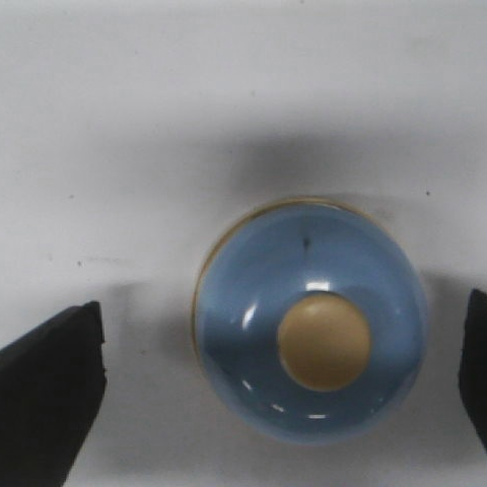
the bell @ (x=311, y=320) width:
5.6 cm
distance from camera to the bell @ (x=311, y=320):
10.6 cm
